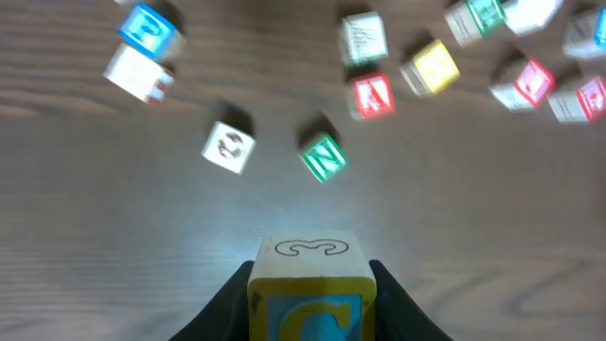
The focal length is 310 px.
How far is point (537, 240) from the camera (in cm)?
32.5
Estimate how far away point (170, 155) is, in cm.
26.8
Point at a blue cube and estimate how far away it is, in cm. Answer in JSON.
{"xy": [146, 31], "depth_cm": 22.4}
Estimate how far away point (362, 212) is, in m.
0.30
